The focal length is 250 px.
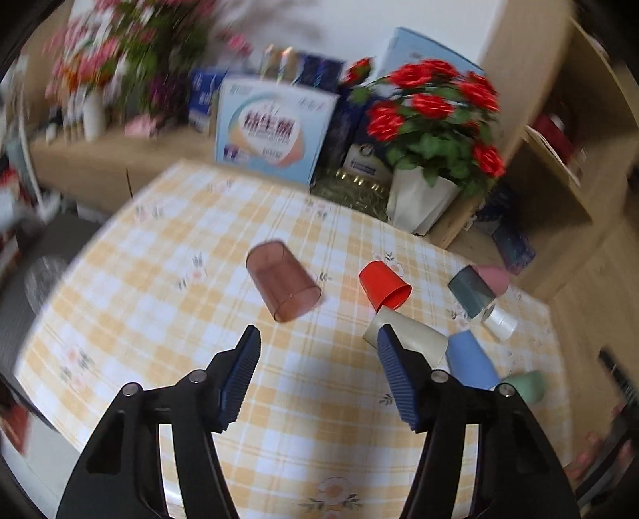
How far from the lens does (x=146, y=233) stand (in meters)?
0.34

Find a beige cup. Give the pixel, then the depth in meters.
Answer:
[411,335], 0.286 meters

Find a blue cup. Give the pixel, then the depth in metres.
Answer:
(471,359), 0.291 metres

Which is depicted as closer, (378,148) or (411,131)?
(411,131)

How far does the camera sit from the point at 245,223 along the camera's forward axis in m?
0.42

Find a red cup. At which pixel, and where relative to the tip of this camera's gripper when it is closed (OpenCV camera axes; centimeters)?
[383, 287], offset (9.4, -0.3, 21.1)

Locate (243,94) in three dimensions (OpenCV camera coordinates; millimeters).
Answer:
(-172, -394, 447)

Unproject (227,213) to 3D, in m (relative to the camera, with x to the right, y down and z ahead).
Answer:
(-0.167, -0.095, 0.423)

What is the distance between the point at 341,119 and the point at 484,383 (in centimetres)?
67.5

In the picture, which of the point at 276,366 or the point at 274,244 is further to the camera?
the point at 274,244

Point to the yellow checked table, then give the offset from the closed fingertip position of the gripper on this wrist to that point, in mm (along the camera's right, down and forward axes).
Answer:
(160, 303), offset (-210, 17, 147)

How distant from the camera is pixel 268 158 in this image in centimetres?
56.6

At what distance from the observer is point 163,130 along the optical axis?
642 millimetres

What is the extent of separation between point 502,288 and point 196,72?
1092 millimetres

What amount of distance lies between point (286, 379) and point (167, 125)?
34.88 inches

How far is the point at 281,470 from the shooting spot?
0.19 metres

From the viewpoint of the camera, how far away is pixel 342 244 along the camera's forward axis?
453 mm

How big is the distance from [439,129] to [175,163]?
63.2 cm

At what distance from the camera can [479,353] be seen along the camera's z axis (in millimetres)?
294

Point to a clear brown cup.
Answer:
(282,287)

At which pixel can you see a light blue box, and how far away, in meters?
(272, 131), 0.514 meters

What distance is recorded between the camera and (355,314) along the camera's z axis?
35.9 centimetres

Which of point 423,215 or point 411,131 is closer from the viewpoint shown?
point 411,131
